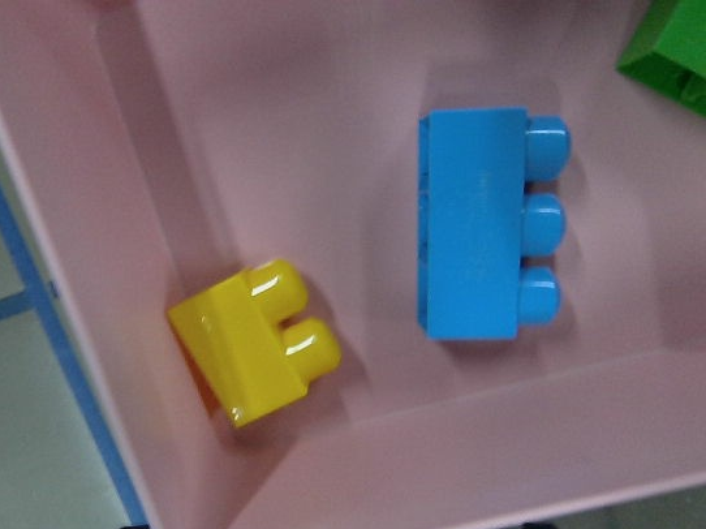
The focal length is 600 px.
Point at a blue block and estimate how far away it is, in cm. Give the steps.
Location: (481, 224)
Edge pixels: (494, 110), (494, 338)
Size in the image = 338 - 110 = 228 px
Physical size ~ 9.3 cm
Distance = focal length * physical size / size in the image = 600 * 9.3 / 228 = 24.5 cm
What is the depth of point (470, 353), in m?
0.293
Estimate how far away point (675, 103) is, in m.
0.265
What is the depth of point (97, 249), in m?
0.224
